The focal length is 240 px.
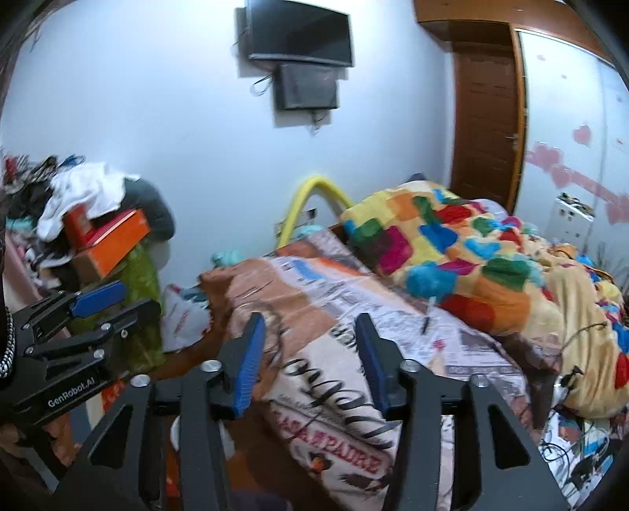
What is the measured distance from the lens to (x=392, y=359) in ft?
0.252

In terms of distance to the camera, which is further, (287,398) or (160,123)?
(160,123)

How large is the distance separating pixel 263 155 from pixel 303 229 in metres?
0.510

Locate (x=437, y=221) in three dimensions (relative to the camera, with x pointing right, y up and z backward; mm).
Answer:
(518, 153, -857)

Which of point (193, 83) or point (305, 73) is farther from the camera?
point (305, 73)

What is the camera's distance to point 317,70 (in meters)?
1.059

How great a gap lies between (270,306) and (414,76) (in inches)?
90.83

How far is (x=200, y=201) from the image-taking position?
1137 millimetres

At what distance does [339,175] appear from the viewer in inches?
62.55

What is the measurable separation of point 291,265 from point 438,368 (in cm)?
48.3

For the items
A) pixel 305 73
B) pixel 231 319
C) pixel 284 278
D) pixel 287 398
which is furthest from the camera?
pixel 305 73

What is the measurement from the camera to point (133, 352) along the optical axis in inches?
32.11

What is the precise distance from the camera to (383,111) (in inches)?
61.32

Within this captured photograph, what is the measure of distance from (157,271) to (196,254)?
0.807 feet

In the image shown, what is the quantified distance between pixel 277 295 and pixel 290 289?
0.041 meters

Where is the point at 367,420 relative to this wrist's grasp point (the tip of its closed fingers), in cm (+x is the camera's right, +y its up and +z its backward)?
(10.5, -24.2, -21.7)

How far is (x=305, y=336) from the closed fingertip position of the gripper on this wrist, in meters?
0.416

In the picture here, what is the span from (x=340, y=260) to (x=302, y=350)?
0.433 m

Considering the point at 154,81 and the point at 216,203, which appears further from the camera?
the point at 216,203

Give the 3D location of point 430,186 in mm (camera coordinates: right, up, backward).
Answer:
(592, 352, -1015)

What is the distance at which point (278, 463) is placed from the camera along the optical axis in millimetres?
605

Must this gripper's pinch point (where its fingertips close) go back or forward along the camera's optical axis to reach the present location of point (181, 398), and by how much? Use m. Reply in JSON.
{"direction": "back", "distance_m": 0.069}

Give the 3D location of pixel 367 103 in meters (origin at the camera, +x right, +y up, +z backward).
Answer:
(0.436, 1.129, -1.444)

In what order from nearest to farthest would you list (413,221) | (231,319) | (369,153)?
1. (231,319)
2. (413,221)
3. (369,153)

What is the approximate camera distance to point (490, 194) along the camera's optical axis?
2.088 m

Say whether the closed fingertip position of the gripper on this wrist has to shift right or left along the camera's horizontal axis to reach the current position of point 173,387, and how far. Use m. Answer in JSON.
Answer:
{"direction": "left", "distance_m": 0.046}

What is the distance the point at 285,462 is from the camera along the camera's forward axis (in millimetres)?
608
